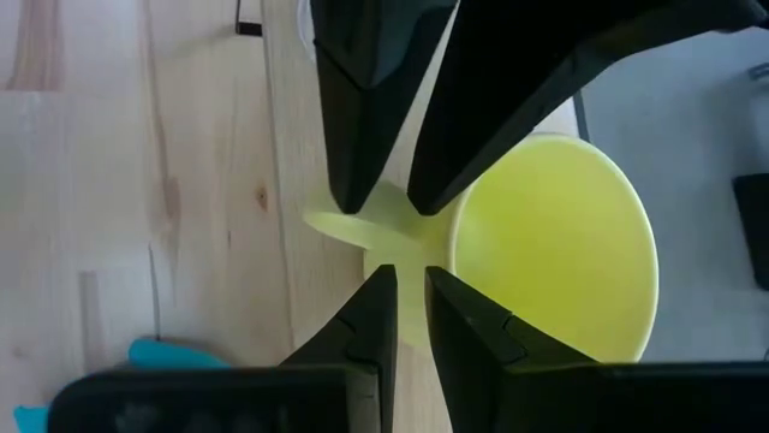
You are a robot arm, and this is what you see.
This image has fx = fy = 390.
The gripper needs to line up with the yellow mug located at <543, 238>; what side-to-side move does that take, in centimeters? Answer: right by 5
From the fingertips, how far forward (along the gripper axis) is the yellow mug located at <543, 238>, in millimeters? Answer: 48
